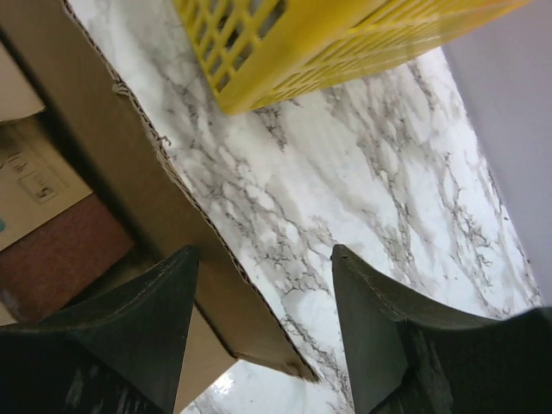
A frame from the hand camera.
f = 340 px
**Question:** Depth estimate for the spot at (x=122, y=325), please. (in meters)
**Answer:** 0.076 m

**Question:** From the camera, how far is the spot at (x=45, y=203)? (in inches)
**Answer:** 7.5 in

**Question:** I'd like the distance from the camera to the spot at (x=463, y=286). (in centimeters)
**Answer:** 44.8 cm

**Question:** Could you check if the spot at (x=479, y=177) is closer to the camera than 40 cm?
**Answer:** no

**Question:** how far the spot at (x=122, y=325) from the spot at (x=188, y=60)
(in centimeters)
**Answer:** 29.0 cm

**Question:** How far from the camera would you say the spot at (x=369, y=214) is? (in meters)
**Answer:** 0.388 m

